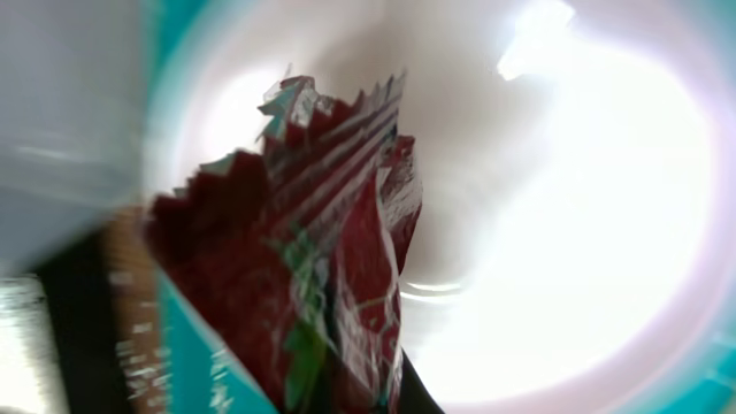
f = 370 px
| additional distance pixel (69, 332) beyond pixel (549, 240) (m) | 0.06 |
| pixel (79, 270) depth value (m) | 0.16 |
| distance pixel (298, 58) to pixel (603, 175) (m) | 0.09 |
